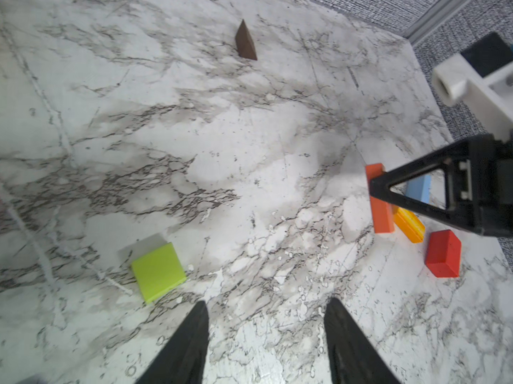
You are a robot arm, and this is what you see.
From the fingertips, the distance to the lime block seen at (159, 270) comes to 0.113 meters.
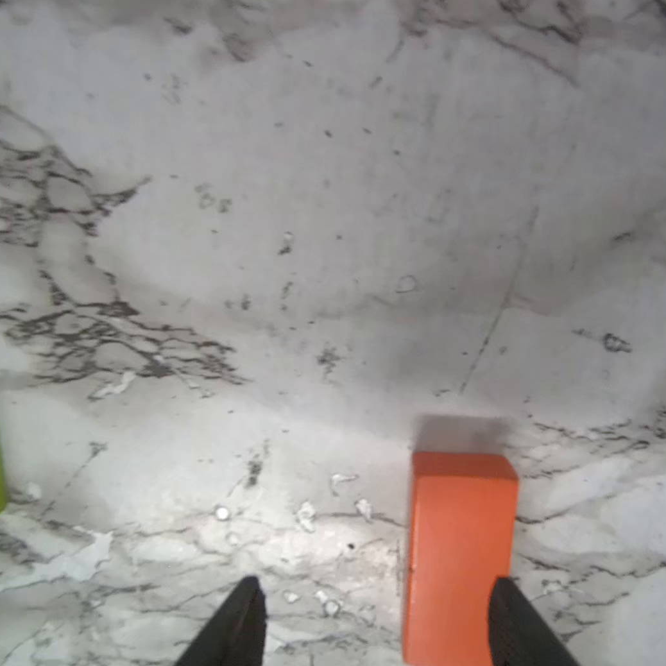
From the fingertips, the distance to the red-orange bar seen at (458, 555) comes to 0.038 meters.
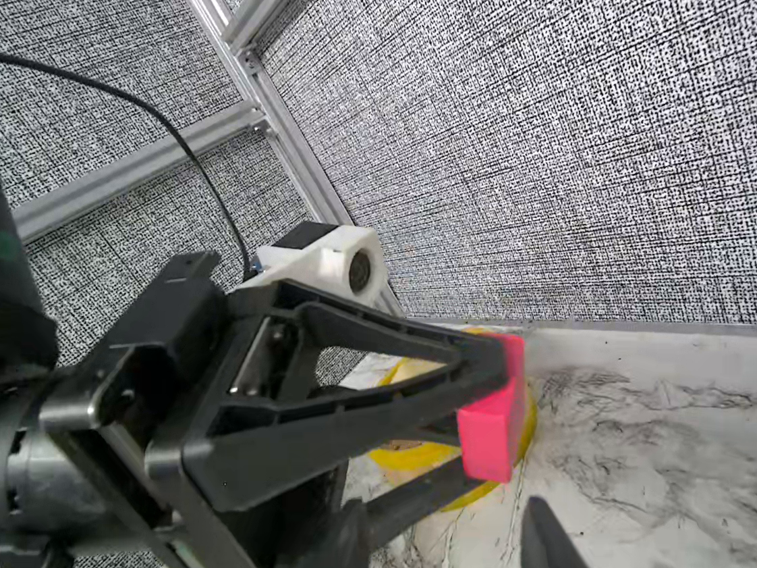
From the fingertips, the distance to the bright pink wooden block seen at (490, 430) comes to 0.034 meters.
